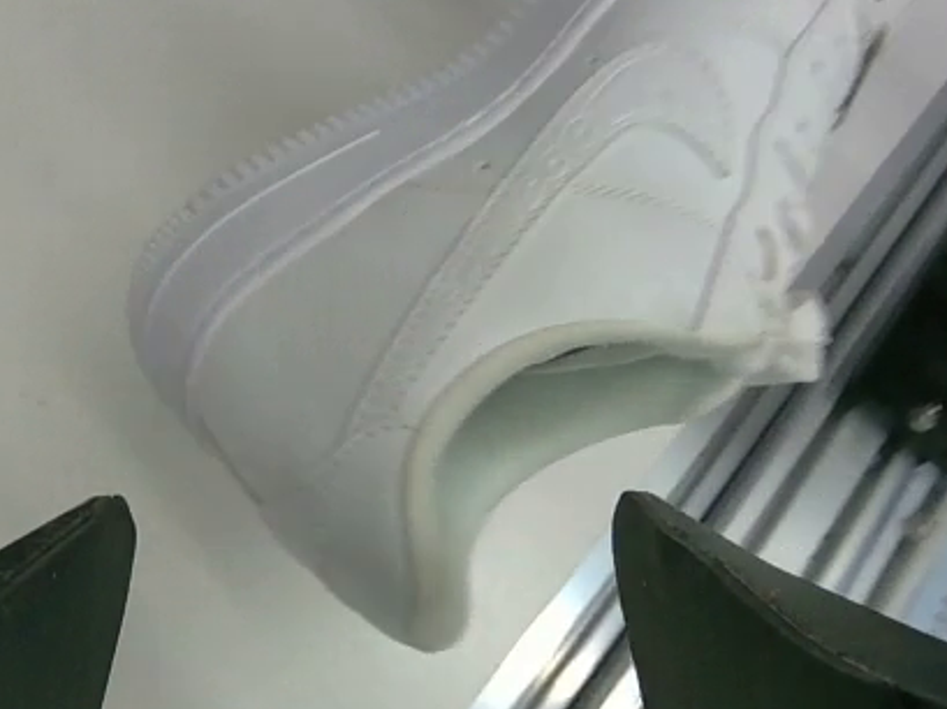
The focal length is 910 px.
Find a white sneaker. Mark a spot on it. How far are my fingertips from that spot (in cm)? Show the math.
Where the fingertips would meet: at (369, 519), depth ~ 14.9 cm
White sneaker: at (519, 262), depth ~ 19.8 cm
Forward = object depth - fingertip depth = 19.8 - 14.9 = 4.9 cm
Right of the fingertips ~ 3.3 cm
Down from the fingertips ~ -5.0 cm
Straight-line distance = sqrt(forward**2 + right**2 + down**2) = sqrt(4.9**2 + 3.3**2 + (-5.0)**2) = 7.7 cm
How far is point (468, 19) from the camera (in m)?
0.448
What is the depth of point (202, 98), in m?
0.394
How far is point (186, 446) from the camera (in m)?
0.345
